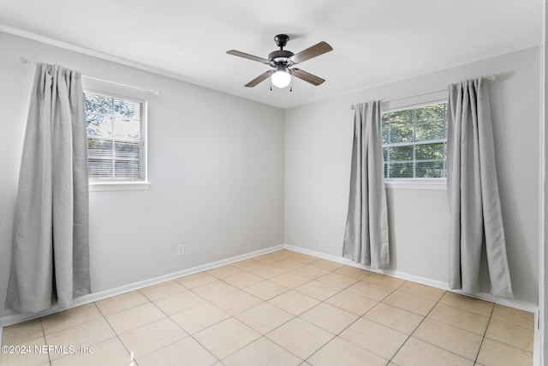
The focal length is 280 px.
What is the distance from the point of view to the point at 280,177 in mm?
4797

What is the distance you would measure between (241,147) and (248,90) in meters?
0.82

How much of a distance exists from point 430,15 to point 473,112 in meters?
1.20

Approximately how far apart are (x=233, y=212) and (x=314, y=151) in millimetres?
1576

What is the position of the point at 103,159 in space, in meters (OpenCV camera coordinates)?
(-1.78, -0.24, 2.89)

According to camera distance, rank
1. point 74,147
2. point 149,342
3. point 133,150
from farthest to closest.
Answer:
point 133,150 → point 74,147 → point 149,342

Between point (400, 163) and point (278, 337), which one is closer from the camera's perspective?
point (278, 337)

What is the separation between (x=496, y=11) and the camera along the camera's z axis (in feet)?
6.72

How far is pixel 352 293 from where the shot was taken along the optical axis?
3.03m

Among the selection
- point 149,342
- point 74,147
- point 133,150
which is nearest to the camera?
point 149,342

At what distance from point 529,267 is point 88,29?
4468mm

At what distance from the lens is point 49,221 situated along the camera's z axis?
7.84 feet

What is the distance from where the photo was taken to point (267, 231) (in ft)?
15.1

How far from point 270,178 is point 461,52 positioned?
116 inches

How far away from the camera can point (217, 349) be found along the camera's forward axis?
2.05 meters

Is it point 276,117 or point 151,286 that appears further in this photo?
point 276,117

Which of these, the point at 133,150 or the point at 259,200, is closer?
the point at 133,150

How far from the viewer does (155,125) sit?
325 cm

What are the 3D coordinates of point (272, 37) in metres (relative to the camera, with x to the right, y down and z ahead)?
(-0.01, -1.27, 2.42)

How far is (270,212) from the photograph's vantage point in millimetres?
4637

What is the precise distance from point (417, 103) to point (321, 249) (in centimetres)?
243

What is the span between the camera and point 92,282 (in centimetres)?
280

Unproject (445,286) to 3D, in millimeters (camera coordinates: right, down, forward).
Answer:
(1922, 1160, 3111)
